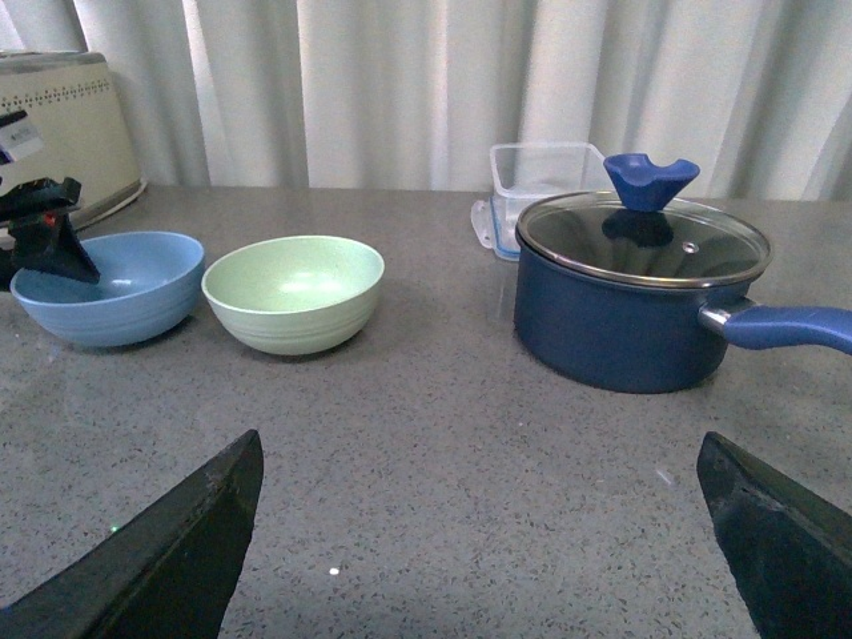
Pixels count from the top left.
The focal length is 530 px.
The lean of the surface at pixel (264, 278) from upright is 26°.
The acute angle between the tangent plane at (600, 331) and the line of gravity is 4°.
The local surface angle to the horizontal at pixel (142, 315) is 73°.
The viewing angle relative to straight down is 60°.
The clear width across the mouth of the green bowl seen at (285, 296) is 5.0 inches.
